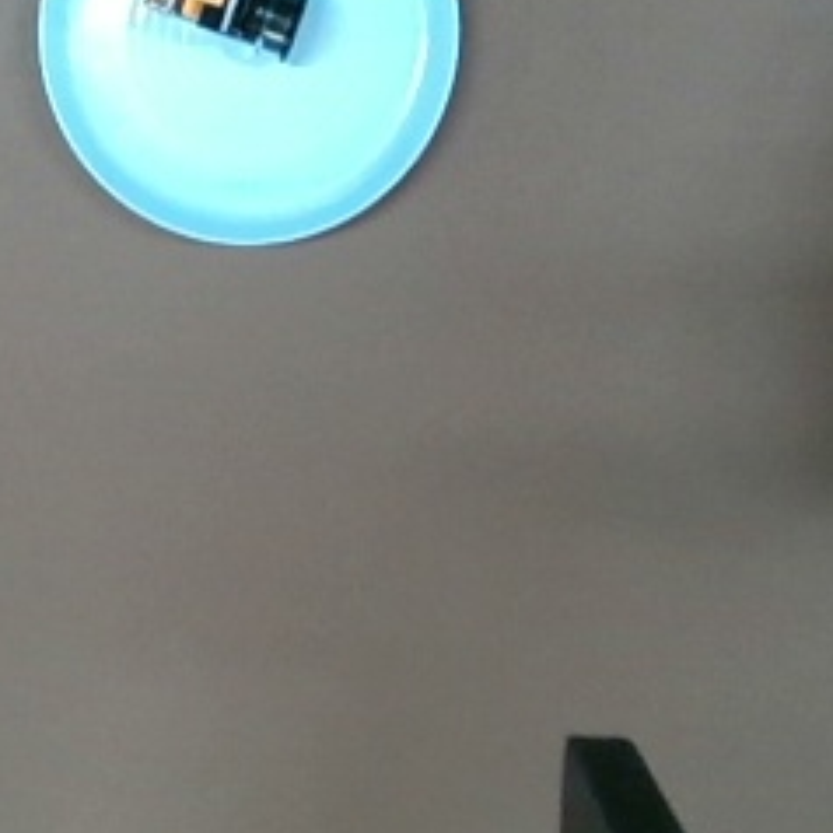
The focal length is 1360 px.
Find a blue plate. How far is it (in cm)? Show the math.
Location: (218, 141)
Opposite edges: (40, 31), (456, 31)
Span in the image = 456 − 40 = 416 px
Real span ≈ 18.4 cm
Distance = focal length × real span / span in the image = 1360 × 18.4 / 416 = 60.2 cm
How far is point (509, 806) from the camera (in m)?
0.657
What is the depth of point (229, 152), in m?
0.614
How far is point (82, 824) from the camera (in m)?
0.672
